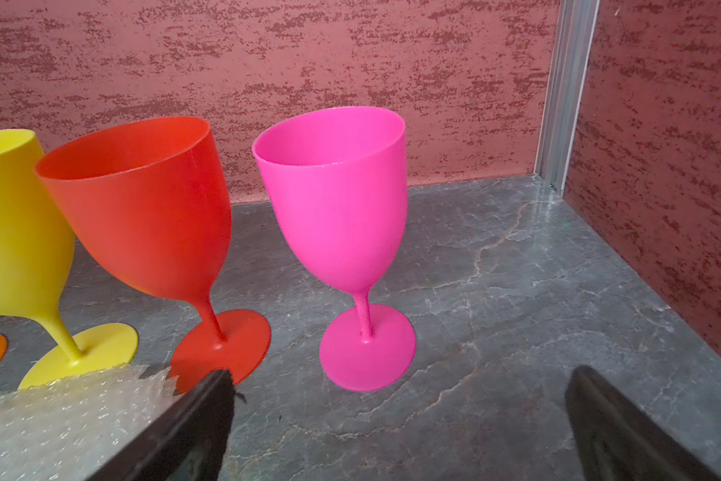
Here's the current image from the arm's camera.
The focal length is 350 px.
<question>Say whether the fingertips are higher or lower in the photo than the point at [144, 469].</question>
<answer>higher</answer>
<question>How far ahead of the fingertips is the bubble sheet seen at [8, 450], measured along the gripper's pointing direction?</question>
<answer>around 49 mm</answer>
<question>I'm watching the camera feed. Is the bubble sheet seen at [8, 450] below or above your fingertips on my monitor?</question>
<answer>below</answer>
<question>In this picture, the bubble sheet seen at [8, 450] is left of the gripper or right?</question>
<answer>left</answer>
